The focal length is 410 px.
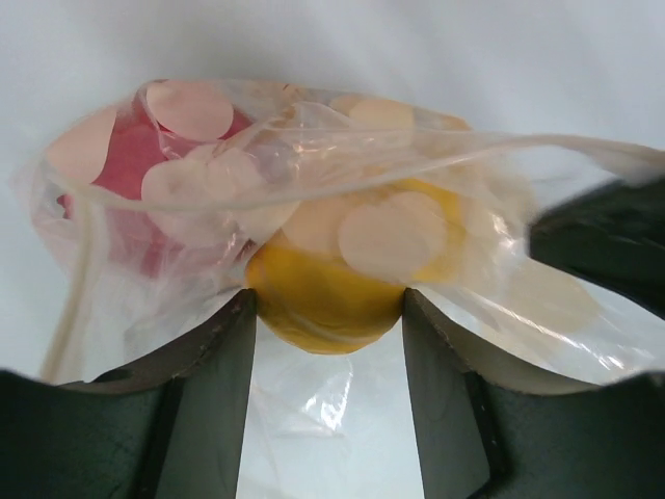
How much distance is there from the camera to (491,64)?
21.7cm

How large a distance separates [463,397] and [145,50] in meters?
0.20

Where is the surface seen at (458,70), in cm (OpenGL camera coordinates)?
(6.6, 9.5, -21.4)

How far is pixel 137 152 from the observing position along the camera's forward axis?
0.18 meters

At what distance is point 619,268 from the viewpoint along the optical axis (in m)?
0.10

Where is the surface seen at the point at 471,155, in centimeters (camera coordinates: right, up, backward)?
(7.3, 5.0, -21.7)

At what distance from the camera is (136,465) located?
0.06m

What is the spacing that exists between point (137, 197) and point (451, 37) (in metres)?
0.18

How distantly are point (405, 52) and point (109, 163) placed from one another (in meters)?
0.15

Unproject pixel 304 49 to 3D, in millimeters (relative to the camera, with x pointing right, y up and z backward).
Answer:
(-15, 99, -200)

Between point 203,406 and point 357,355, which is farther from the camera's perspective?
point 357,355

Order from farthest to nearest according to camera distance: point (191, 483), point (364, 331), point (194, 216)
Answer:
1. point (194, 216)
2. point (364, 331)
3. point (191, 483)

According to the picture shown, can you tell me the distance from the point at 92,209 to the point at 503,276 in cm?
20.2

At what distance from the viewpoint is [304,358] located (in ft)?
0.72

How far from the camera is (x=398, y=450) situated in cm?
23.1

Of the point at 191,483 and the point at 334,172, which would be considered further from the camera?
the point at 334,172

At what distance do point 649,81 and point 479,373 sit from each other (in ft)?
0.84

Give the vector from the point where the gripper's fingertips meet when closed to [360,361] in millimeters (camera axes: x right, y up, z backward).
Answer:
(16, -44, -73)

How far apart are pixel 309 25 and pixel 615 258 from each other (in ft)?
0.56

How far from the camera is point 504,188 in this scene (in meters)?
0.22

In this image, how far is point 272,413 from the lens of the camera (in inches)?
8.62

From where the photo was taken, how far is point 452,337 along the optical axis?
98 mm

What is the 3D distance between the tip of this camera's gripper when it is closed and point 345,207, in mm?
34

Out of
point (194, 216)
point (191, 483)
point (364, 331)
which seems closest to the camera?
point (191, 483)

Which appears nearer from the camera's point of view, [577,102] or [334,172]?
[334,172]

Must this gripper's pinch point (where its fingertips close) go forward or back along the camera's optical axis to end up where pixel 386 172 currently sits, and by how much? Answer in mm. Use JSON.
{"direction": "forward", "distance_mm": 39}

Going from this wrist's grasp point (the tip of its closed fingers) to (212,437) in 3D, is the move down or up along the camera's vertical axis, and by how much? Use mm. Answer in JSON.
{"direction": "down", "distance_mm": 24}
